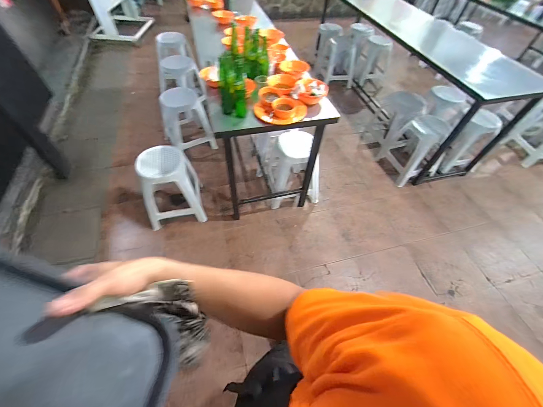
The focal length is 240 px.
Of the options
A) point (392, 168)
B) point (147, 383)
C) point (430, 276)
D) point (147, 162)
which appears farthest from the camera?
point (392, 168)

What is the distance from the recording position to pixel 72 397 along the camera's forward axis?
0.243 metres

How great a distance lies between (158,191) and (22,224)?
0.913 meters

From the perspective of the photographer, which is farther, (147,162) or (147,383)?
(147,162)

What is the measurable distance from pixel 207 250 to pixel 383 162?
181.9cm

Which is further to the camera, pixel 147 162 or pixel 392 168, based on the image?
pixel 392 168

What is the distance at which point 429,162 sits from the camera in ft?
6.309

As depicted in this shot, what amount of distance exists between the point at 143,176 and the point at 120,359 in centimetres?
123.7

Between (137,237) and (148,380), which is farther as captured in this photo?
(137,237)

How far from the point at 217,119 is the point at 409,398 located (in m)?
1.217

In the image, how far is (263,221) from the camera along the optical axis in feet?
5.658

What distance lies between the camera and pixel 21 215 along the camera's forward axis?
1.658 m

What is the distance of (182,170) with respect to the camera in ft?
4.880

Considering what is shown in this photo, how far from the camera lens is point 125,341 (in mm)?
292

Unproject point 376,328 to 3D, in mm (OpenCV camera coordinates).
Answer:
(77, 92, 174)

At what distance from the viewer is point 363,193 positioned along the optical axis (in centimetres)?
203.2

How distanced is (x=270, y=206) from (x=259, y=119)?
2.596 ft

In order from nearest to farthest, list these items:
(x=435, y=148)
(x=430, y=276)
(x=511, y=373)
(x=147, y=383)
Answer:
1. (x=511, y=373)
2. (x=147, y=383)
3. (x=430, y=276)
4. (x=435, y=148)

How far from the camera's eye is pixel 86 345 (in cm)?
26.9

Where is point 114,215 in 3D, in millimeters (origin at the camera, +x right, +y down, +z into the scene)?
(-1234, 95, 1860)

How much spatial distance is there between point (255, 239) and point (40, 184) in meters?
1.707

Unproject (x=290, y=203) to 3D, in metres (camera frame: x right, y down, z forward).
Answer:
(0.150, -0.003, 1.822)

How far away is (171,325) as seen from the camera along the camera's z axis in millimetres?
322
